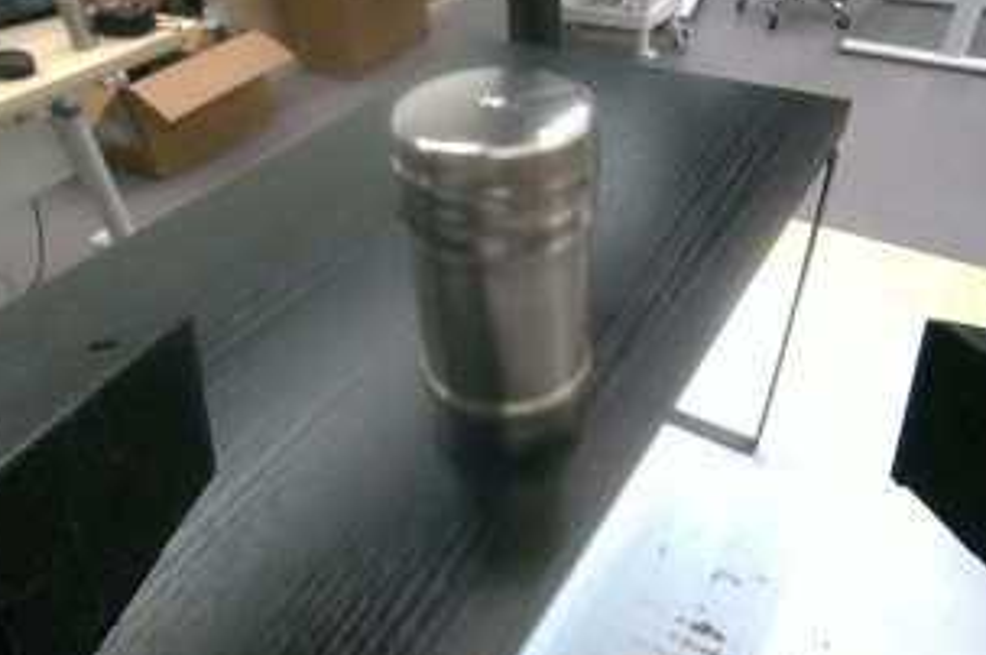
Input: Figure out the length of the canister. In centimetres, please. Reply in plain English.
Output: Measured end to end, the canister is approximately 8 cm.
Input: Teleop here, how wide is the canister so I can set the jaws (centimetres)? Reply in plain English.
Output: The physical width of the canister comes out to 4 cm.
